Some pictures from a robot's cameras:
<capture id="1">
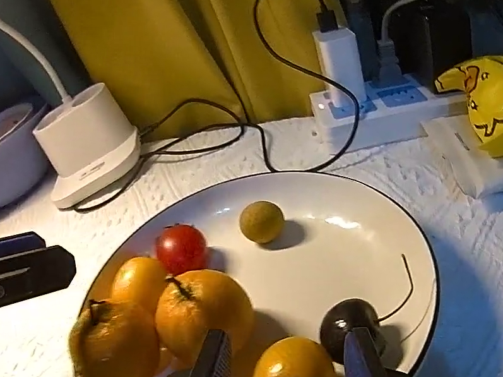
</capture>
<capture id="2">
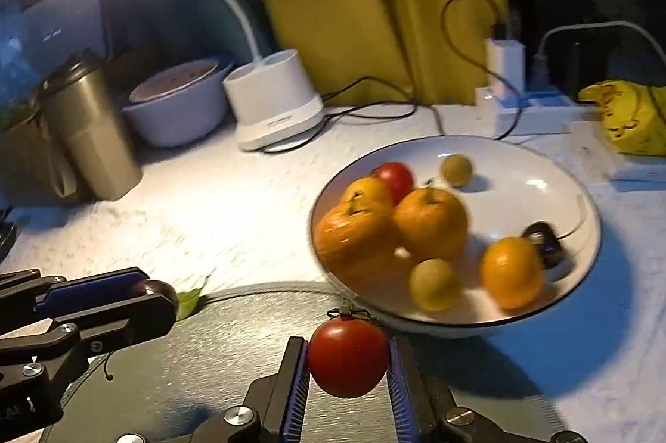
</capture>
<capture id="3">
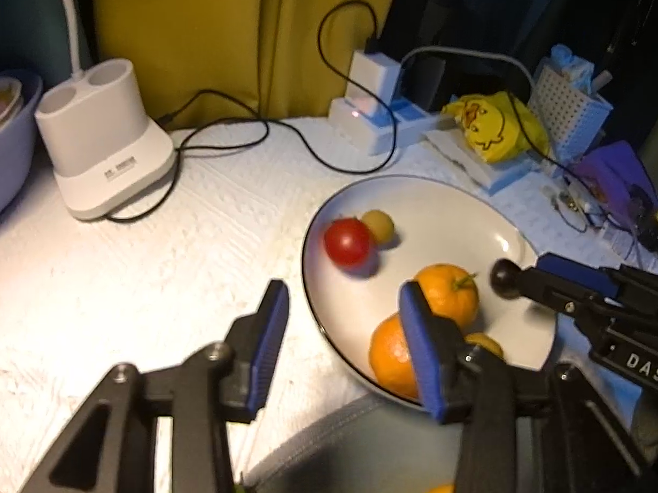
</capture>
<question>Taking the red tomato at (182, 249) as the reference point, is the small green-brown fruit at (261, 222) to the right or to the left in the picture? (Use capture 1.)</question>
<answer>right</answer>
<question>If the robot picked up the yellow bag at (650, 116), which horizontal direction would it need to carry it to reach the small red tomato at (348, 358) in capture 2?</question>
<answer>left</answer>
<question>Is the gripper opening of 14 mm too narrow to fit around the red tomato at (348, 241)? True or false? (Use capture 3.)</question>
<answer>true</answer>
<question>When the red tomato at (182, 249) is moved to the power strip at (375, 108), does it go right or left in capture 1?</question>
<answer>right</answer>
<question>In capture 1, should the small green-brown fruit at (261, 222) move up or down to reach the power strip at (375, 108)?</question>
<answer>up</answer>
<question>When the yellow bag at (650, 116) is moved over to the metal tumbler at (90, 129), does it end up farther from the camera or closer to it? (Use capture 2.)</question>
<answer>farther</answer>
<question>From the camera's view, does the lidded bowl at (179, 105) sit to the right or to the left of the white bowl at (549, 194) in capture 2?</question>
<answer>left</answer>
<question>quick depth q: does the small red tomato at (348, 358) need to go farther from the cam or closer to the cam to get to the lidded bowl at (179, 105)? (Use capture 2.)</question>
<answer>farther</answer>
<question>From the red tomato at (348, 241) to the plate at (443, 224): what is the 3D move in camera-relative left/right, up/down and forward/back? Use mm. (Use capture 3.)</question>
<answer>76 to the right, then 7 up, then 58 forward</answer>
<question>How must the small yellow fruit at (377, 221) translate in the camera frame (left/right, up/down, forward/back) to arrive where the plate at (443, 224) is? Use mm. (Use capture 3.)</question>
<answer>56 to the right, then 3 down, then 35 forward</answer>
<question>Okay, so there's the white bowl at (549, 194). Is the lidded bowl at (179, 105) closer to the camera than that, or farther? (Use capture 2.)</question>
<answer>farther</answer>
